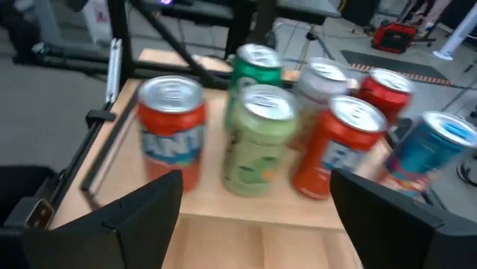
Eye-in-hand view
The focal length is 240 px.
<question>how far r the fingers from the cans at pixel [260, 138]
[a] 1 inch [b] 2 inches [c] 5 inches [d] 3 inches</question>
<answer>c</answer>
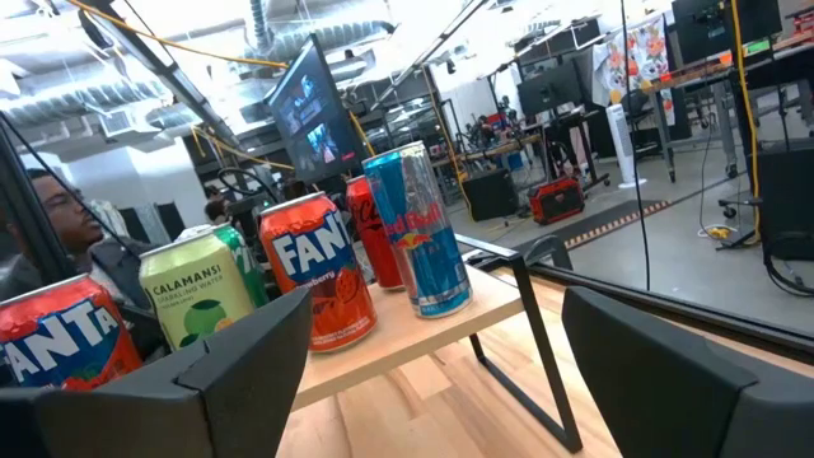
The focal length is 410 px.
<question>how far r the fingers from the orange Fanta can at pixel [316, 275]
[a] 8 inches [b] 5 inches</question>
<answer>a</answer>
